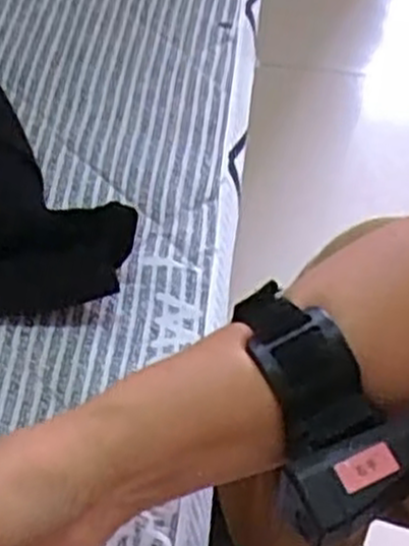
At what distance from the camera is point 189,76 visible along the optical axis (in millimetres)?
547

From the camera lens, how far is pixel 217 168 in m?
0.500

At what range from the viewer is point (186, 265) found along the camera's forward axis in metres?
0.449

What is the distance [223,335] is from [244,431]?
0.040 metres

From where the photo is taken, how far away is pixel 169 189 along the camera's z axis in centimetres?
48.2

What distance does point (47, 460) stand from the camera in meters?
0.279

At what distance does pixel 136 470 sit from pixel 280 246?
1.299 m

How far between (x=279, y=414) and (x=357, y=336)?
0.145 feet

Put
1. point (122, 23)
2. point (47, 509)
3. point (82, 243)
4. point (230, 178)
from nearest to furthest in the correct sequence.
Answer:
1. point (47, 509)
2. point (82, 243)
3. point (230, 178)
4. point (122, 23)

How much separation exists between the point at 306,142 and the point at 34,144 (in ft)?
3.280

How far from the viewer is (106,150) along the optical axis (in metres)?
0.498

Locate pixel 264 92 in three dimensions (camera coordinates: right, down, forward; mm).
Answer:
(95, -291, 1378)

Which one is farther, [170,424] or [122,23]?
[122,23]

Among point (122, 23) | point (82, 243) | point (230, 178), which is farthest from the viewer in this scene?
point (122, 23)

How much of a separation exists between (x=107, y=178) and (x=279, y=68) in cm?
92.0

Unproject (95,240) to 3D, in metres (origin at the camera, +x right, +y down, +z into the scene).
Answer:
(-0.056, -0.016, 0.414)

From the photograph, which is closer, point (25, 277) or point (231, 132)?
point (25, 277)

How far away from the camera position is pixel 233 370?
1.017 feet

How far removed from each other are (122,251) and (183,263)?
1.91 inches

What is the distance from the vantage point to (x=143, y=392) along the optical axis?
0.993 ft

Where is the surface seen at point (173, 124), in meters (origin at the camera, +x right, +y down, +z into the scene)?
(-0.020, -0.091, 0.520)

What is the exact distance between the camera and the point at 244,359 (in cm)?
31.5

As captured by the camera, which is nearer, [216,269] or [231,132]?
[216,269]
